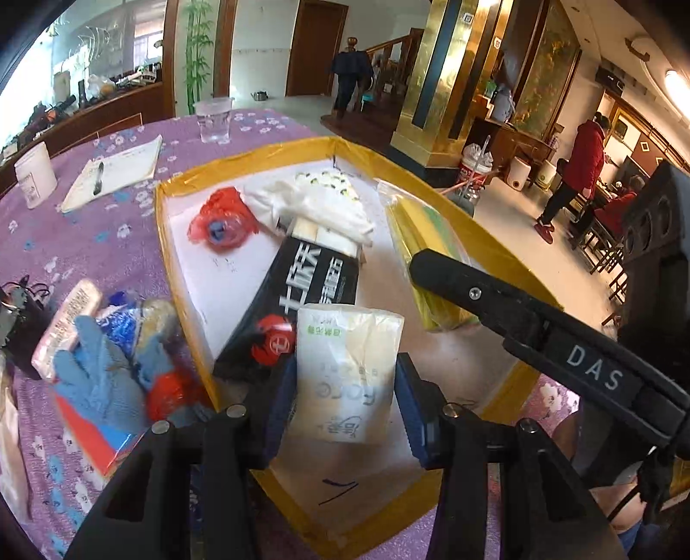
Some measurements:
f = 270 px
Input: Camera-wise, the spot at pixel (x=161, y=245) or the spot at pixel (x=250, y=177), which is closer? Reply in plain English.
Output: The spot at pixel (x=161, y=245) is closer to the camera.
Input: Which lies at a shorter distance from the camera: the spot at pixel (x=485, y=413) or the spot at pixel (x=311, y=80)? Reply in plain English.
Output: It looks like the spot at pixel (x=485, y=413) is nearer.
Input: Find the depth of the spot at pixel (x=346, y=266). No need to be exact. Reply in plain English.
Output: It's about 6 inches away.
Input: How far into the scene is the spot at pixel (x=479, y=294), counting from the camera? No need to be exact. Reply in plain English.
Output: Roughly 4 inches.
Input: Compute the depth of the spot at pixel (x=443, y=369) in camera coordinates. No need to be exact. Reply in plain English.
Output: Looks like 7 inches.
